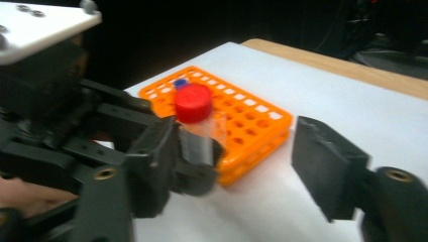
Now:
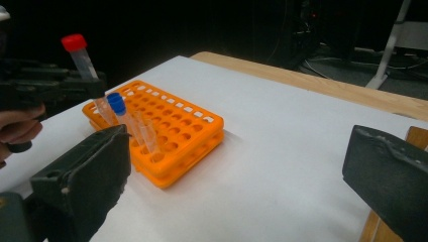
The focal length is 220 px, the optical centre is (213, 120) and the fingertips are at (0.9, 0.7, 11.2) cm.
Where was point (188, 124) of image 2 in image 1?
[252, 119]
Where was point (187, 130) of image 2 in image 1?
[251, 125]
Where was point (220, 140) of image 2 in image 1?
[285, 139]
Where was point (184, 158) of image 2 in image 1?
[250, 156]
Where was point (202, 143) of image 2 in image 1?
[269, 141]
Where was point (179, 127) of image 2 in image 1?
[242, 121]
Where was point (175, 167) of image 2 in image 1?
[240, 165]
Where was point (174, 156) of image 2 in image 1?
[240, 153]
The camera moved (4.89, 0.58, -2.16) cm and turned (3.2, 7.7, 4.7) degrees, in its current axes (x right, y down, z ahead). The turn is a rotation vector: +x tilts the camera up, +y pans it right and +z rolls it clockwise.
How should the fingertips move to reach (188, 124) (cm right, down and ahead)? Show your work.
Match in image 1: (252, 119)
Lens distortion: small
With the camera's turn undone = (252, 119) rotated by (-3.2, -7.7, -4.7) degrees = (222, 129)
Parallax in x = 222 − 188 = 34 px
Pixels from centre = 222 − 213 = 9 px
Depth = (focal length × move right − pixels from centre × move ahead) / parallax = (220 × 4.89 − 9 × (-2.16)) / 34 = (1075.8 − (-19.44)) / 34 = 1095.24 / 34 = 32.2 cm
Right of the camera = (x − centre x) × depth / focal length = (188 − 213) × 32.2 / 220 = -3.7 cm
Down from the camera = (y − centre y) × depth / focal length = (124 − 120) × 32.2 / 220 = 0.6 cm
Offset = (right, down, depth) − fingertips = (-3.7, 0.6, 32.2) − (0.9, 0.7, 11.2) = (-4.6, -0.1, 21.0) cm
Would the fingertips close on that exact spot? no
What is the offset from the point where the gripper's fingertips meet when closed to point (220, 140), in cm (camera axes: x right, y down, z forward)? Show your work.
Match in image 1: (285, 139)
Lens distortion: small
With the camera's turn undone = (285, 139) rotated by (-3.2, -7.7, -4.7) degrees = (256, 146)
Parallax in x = 256 − 220 = 36 px
Pixels from centre = 256 − 213 = 43 px
Depth = (focal length × move right − pixels from centre × move ahead) / parallax = (220 × 4.89 − 43 × (-2.16)) / 36 = (1075.8 − (-92.88)) / 36 = 1168.68 / 36 = 32.5 cm
Right of the camera = (x − centre x) × depth / focal length = (220 − 213) × 32.5 / 220 = 1.0 cm
Down from the camera = (y − centre y) × depth / focal length = (140 − 120) × 32.5 / 220 = 3.0 cm
Offset = (right, down, depth) − fingertips = (1.0, 3.0, 32.5) − (0.9, 0.7, 11.2) = (0.1, 2.3, 21.3) cm
Would the fingertips close on that exact spot? no
